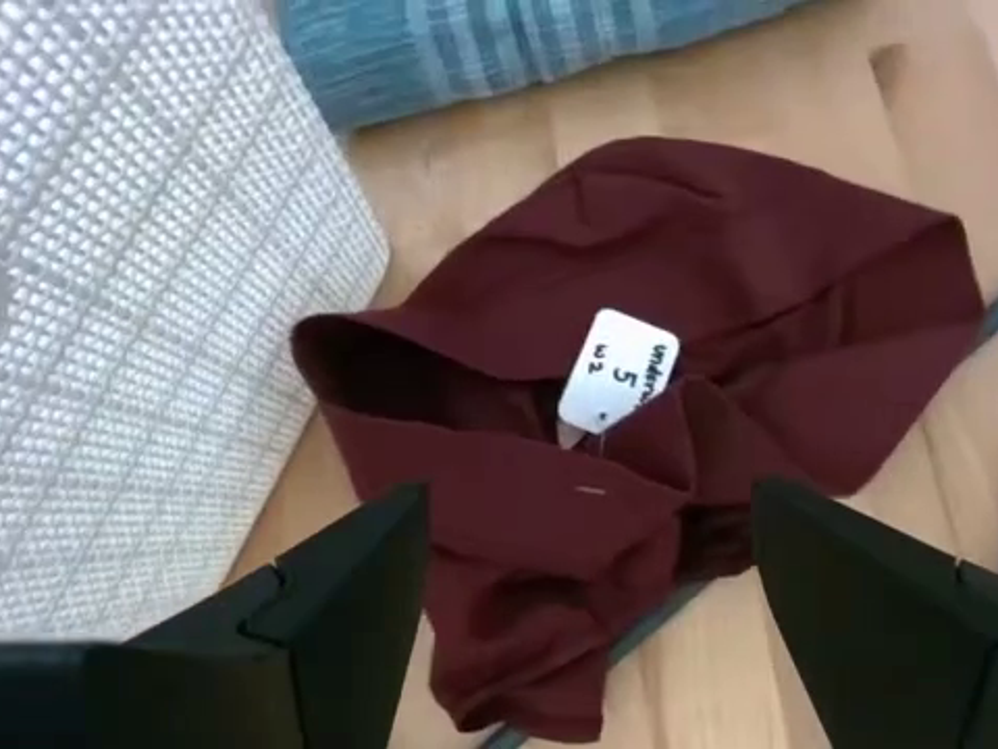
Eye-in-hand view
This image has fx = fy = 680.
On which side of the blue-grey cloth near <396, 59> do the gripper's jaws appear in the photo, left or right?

Right.

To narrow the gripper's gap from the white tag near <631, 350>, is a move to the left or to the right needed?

Right.

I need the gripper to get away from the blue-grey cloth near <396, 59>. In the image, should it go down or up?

Down.

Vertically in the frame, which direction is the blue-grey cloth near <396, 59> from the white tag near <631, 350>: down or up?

Up.

